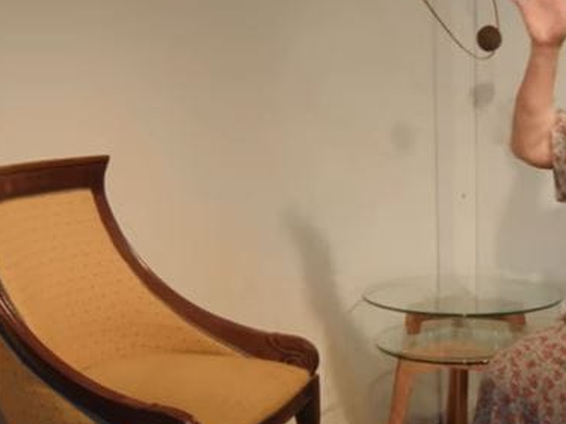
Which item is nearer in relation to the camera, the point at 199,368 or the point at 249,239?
the point at 199,368

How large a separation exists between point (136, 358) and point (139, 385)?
20cm

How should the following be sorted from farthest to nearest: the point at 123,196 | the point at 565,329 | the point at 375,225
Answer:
the point at 375,225
the point at 123,196
the point at 565,329

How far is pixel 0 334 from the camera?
2355 millimetres

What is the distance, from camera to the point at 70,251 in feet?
8.76

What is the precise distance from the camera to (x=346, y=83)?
332 cm

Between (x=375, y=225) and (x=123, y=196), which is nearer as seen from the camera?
(x=123, y=196)

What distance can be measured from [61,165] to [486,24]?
141 centimetres

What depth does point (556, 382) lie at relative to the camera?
2233mm

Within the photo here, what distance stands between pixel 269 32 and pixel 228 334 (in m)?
0.85

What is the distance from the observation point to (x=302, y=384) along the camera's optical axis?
257 cm

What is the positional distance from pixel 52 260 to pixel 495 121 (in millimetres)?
1460

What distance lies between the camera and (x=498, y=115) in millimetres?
3497

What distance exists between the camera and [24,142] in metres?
2.76

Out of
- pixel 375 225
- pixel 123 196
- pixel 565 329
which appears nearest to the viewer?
pixel 565 329

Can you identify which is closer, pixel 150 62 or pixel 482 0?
pixel 150 62

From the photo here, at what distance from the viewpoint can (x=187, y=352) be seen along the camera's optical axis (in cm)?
272

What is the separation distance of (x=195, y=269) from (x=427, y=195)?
833mm

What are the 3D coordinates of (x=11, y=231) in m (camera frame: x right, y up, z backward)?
(-0.54, -0.04, -2.55)

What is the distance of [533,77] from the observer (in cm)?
246

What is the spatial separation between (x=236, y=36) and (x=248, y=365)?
90 centimetres

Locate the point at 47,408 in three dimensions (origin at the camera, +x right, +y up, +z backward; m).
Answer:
(-0.43, -0.37, -2.33)

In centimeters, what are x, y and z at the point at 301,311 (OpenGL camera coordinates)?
(5, -27, -330)
